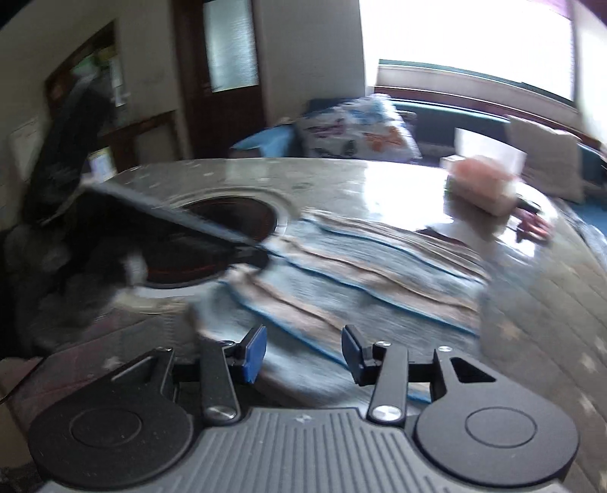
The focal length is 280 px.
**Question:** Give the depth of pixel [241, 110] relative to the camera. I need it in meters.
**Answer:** Somewhere near 2.147 meters.

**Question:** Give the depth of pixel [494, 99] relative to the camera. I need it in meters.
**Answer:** Somewhere near 1.713 meters.

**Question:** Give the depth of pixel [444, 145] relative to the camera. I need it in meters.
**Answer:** Somewhere near 1.543 meters.

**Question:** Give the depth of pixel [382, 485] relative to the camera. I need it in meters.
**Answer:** Somewhere near 0.035 meters.

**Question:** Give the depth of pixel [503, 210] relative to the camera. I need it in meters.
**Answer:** Somewhere near 0.360 meters.

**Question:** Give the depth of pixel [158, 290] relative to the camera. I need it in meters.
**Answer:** Somewhere near 0.279 meters.

